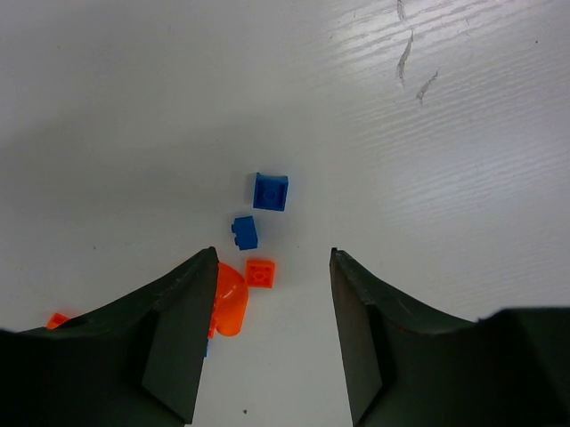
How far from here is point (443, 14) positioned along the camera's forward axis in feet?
0.480

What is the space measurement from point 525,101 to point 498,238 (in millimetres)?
75

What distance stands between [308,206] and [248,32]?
0.086 meters

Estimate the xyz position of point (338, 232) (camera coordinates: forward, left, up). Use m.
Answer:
(0.190, -0.027, -0.010)

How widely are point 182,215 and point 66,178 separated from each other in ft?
0.192

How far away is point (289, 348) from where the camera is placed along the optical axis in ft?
0.744

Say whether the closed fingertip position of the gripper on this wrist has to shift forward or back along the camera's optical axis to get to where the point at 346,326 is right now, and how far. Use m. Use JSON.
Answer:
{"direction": "back", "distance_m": 0.036}

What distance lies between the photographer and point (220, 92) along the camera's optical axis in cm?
15.6

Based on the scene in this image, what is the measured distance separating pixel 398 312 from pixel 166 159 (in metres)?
0.133

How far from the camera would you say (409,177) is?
178 mm

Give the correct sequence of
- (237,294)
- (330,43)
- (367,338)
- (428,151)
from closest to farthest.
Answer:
1. (367,338)
2. (330,43)
3. (428,151)
4. (237,294)

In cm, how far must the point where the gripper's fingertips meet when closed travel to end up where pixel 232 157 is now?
5.4

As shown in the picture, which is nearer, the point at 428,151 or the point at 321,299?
the point at 428,151

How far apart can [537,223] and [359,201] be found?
0.337 ft

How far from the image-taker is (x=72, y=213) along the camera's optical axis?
0.589 ft

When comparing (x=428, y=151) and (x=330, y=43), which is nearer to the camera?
(x=330, y=43)

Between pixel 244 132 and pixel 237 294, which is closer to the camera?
pixel 244 132

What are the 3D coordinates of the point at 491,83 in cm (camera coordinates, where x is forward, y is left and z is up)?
(15.9, -9.3, 6.0)

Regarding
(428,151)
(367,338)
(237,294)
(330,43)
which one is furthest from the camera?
(237,294)

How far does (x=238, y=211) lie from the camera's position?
18.3 centimetres

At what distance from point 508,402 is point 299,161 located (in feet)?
0.473

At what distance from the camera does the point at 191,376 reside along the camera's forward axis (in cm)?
11.1

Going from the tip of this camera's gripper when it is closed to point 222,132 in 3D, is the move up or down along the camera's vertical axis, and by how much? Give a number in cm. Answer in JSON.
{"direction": "up", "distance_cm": 5.7}

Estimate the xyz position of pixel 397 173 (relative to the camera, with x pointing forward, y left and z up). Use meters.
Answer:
(0.176, -0.055, 0.021)

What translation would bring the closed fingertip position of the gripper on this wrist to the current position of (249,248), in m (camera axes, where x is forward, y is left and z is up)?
(0.037, 0.014, 0.000)

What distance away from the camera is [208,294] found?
0.136m

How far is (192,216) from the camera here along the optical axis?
0.600 feet
